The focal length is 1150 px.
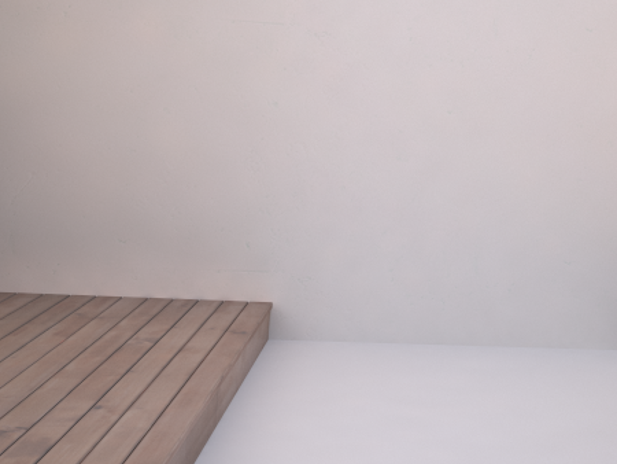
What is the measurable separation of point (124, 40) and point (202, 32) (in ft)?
0.82

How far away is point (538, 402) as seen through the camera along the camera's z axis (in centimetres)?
363

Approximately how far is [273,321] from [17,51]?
1.24 m

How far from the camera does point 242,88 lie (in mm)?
4345

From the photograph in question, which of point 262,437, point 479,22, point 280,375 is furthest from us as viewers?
point 479,22

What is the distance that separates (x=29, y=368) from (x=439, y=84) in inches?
64.8

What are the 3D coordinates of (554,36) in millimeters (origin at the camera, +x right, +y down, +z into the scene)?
(856, -722, 4213)

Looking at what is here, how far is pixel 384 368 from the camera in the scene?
4051 mm

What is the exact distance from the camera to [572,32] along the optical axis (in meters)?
4.20

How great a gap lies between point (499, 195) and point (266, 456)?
155 cm

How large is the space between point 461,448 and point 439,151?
142 centimetres

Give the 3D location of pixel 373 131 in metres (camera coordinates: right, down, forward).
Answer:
(0.22, -0.36, 4.32)

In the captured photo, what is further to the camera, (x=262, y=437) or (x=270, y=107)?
(x=270, y=107)

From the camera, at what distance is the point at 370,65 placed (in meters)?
4.29

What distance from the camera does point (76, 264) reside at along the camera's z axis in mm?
4480

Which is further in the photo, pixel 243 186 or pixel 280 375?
pixel 243 186

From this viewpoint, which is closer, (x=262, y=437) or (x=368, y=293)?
(x=262, y=437)

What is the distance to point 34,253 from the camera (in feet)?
14.7

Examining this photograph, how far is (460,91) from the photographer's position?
14.0 ft

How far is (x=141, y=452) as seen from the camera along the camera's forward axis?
2.78 meters

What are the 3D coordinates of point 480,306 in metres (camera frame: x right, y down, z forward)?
(0.63, 0.28, 4.37)

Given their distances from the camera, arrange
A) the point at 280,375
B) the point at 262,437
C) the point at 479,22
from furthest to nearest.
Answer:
the point at 479,22 > the point at 280,375 > the point at 262,437

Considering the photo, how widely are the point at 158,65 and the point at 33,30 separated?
1.30 feet
